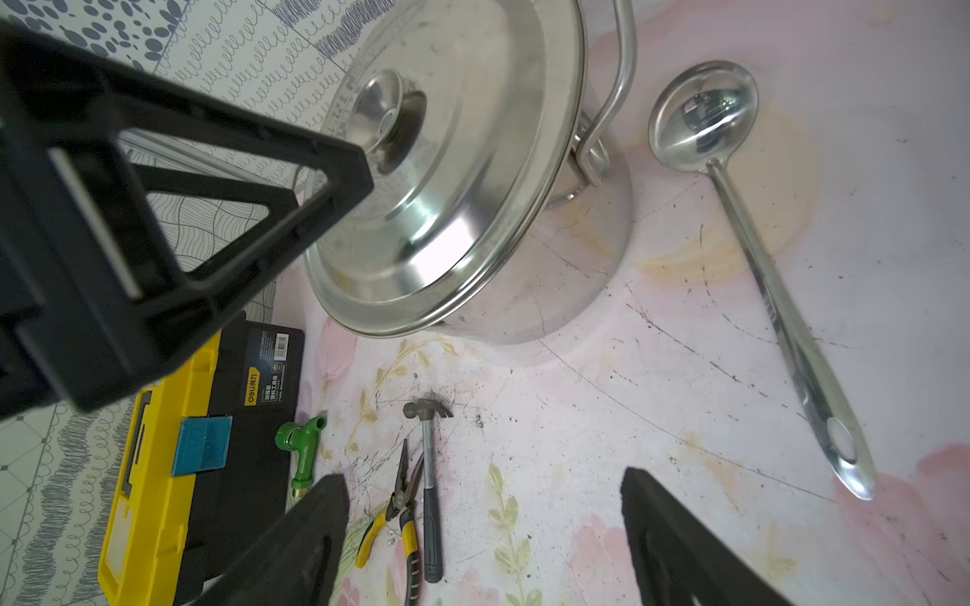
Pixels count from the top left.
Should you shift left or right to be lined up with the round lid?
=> Left, no doubt.
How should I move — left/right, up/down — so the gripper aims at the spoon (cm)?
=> Approximately 16.3 centimeters to the right and 9.0 centimeters up.
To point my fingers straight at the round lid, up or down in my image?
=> The answer is up.
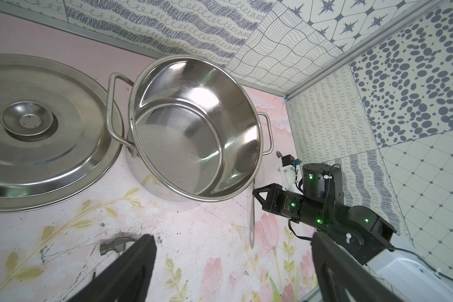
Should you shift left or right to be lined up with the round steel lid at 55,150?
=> Left, no doubt.
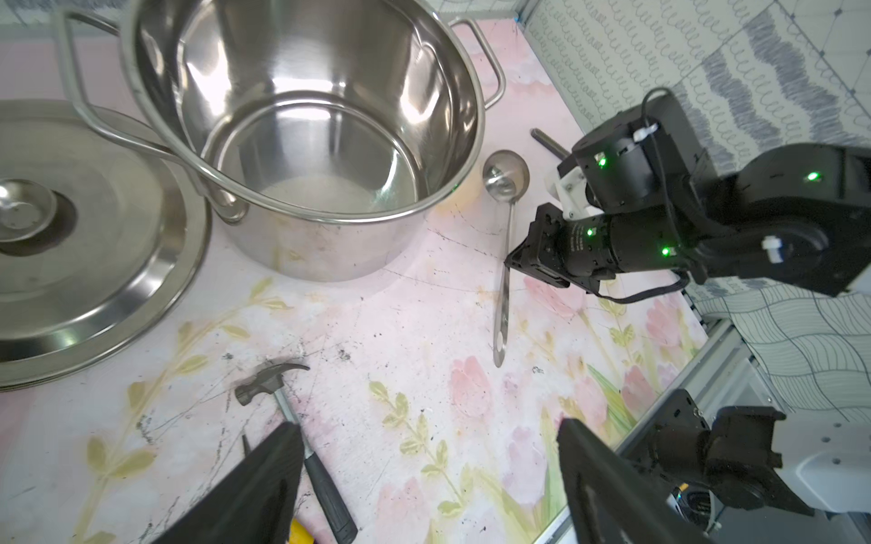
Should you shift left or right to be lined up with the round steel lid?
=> Left, no doubt.
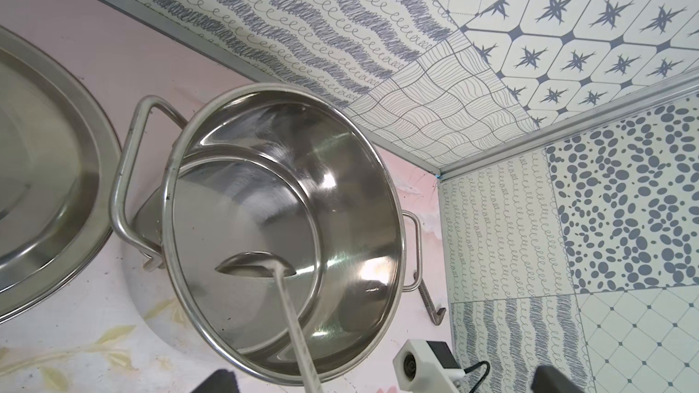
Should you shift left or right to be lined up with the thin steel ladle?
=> Left, no doubt.
